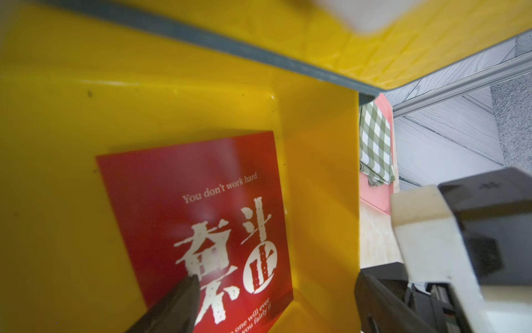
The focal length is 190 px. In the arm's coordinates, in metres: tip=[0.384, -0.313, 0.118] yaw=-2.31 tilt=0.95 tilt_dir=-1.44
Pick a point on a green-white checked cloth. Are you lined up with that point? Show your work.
Green-white checked cloth: at (375, 150)
Going straight down, the gripper lands at: (249, 273)
Gap right in the image ≈ 0.367 m
Gap up in the image ≈ 0.163 m
Image right, in the arm's axes = (cos(yaw), sin(yaw)) = (cos(-2.31), sin(-2.31)) = (-0.674, -0.739)
Image up, in the arm's axes = (-sin(yaw), cos(yaw)) = (0.739, -0.674)
Move = gap right × image right + gap up × image up = 0.367 × (-0.674, -0.739) + 0.163 × (0.739, -0.674) = (-0.127, -0.381) m
Target = tip + move = (0.384, -0.313) + (-0.127, -0.381) = (0.257, -0.694) m
Distance to move = √((-0.127)² + (-0.381)²) = 0.402 m
Lined up (within 0.02 m)? 0.402 ≥ 0.02, so no
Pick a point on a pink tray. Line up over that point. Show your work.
Pink tray: at (374, 196)
Going straight down, the gripper lands at: (249, 273)
Gap right in the image ≈ 0.378 m
Gap up in the image ≈ 0.071 m
Image right, in the arm's axes = (cos(yaw), sin(yaw)) = (cos(-2.31), sin(-2.31)) = (-0.674, -0.739)
Image up, in the arm's axes = (-sin(yaw), cos(yaw)) = (0.739, -0.674)
Move = gap right × image right + gap up × image up = 0.378 × (-0.674, -0.739) + 0.071 × (0.739, -0.674) = (-0.202, -0.327) m
Target = tip + move = (0.384, -0.313) + (-0.202, -0.327) = (0.182, -0.640) m
Distance to move = √((-0.202)² + (-0.327)²) = 0.384 m
Already lined up (within 0.02 m)? 0.384 ≥ 0.02, so no
